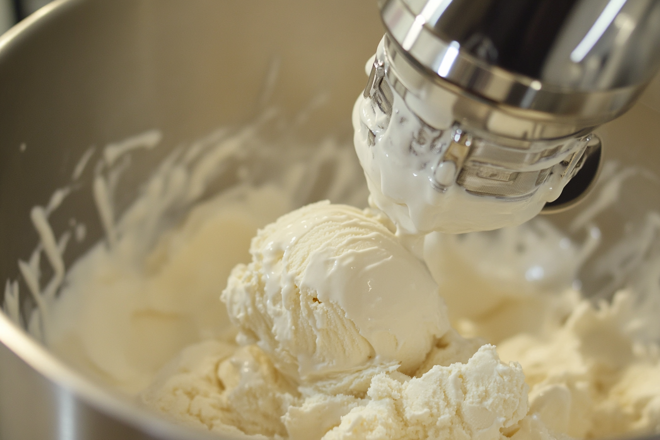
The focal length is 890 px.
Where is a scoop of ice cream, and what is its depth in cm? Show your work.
Location: (334, 294)
Endpoints: (231, 274), (445, 314)
Apparent size = √((445 - 231)² + (314 - 274)²) = 218 px
Real size ≈ 6.5 cm
Depth = focal length · real size / apparent size = 890 · 6.5 / 218 = 26.5 cm
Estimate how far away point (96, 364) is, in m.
0.319
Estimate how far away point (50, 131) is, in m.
0.304
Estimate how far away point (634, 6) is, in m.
0.202
